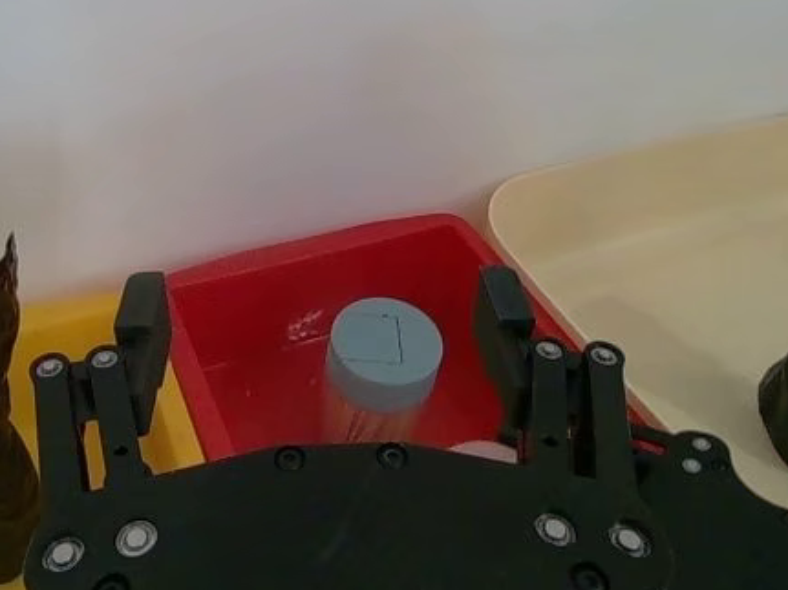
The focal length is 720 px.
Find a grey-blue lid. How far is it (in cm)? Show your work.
Position in the image: (383, 344)
Endpoints: (373, 409), (395, 300)
Size in pixels = sqrt((395 - 373)^2 + (409 - 300)^2) = 111 px
True size ≈ 5.2 cm
Depth = focal length * true size / size in pixels = 720 * 5.2 / 111 = 33.7 cm
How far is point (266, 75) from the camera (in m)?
0.33
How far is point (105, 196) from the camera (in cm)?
33.3
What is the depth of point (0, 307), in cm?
23.0
